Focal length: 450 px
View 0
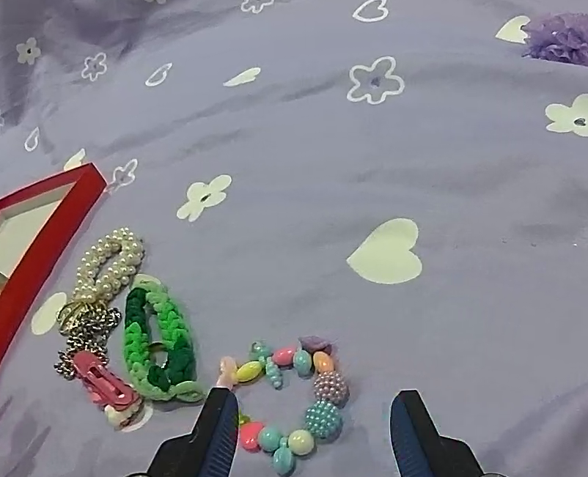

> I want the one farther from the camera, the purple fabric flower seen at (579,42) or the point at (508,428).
purple fabric flower seen at (579,42)
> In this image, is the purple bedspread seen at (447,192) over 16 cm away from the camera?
yes
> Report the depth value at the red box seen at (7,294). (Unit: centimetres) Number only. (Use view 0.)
29.8
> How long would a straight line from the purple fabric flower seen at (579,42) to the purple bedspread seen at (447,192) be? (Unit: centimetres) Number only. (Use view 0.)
15.4
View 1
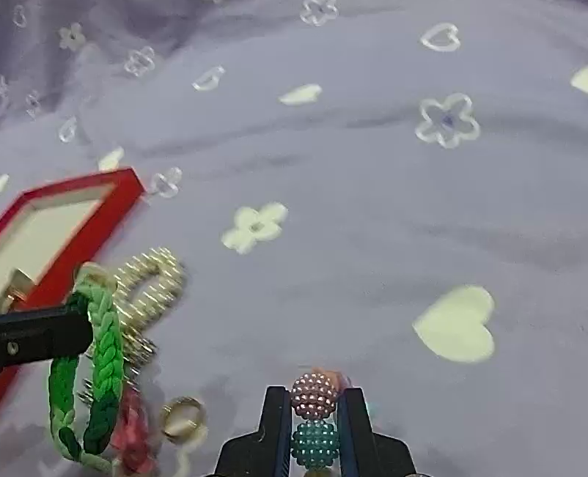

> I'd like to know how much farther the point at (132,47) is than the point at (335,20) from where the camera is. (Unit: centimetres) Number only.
10.3
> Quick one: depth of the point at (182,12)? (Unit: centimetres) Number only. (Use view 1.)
50.8
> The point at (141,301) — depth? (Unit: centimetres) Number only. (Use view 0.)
23.9
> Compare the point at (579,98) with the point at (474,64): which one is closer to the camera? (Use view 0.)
point at (579,98)
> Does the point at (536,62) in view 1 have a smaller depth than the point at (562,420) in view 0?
no
